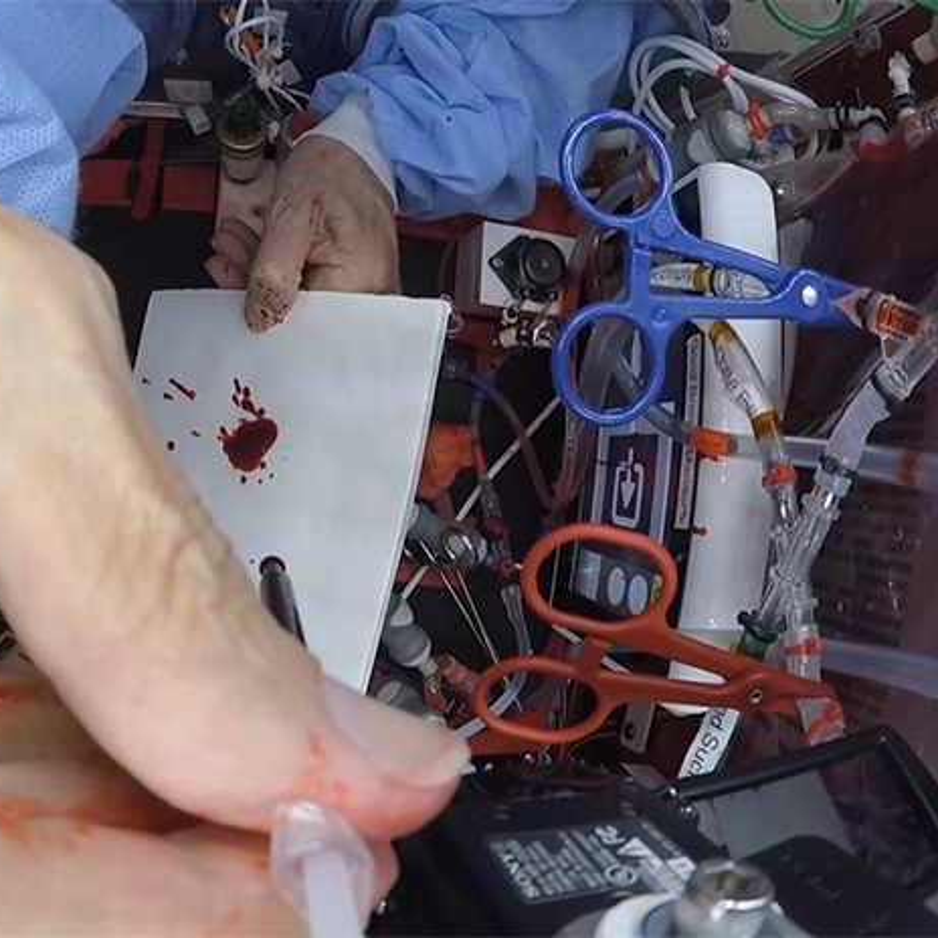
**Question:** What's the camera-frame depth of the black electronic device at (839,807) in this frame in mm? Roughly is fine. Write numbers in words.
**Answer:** Five hundred three millimetres

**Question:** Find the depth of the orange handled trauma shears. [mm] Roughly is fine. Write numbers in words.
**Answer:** Six hundred forty-nine millimetres

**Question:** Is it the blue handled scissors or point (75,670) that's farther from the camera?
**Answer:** The blue handled scissors

